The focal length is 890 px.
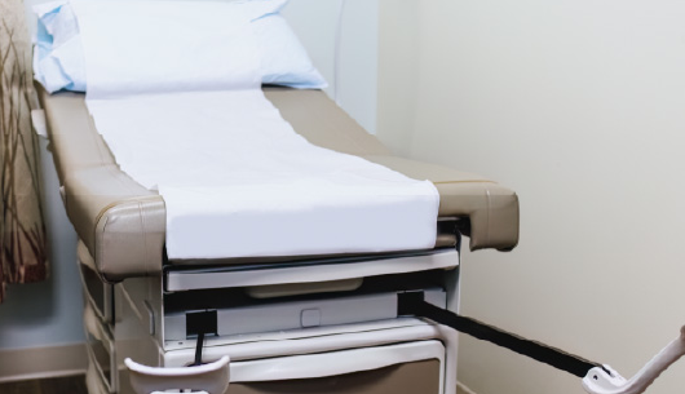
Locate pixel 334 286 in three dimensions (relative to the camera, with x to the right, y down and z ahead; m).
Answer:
(-0.01, 0.13, 1.25)

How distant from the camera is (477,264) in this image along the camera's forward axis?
6.66 feet

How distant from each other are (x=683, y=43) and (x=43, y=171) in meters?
1.51

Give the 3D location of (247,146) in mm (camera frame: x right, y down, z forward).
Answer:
(-169, -90, 1579)

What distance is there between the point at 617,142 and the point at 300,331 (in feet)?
2.24

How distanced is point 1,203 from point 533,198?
1197 millimetres

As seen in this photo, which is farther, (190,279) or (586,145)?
(586,145)

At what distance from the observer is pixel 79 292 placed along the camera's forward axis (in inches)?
90.4

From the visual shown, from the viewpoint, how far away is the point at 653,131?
1476 mm

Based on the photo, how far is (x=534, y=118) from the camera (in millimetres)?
1784

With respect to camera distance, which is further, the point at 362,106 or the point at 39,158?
the point at 362,106

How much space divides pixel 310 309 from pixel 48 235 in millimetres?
1213

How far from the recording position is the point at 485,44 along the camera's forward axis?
6.39 ft

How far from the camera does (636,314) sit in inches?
59.8

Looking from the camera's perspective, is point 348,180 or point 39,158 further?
point 39,158

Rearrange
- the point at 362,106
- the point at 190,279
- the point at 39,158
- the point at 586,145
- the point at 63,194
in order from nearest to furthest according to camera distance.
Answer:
the point at 190,279, the point at 63,194, the point at 586,145, the point at 39,158, the point at 362,106

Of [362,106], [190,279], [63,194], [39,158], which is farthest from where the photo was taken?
[362,106]

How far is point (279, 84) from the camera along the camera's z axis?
1.93m

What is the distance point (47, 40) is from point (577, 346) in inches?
50.2

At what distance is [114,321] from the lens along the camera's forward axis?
1.49 m

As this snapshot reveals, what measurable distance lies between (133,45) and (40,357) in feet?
3.09

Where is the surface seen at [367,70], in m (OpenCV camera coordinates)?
(0.07, -0.35, 2.48)

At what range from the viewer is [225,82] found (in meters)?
1.84
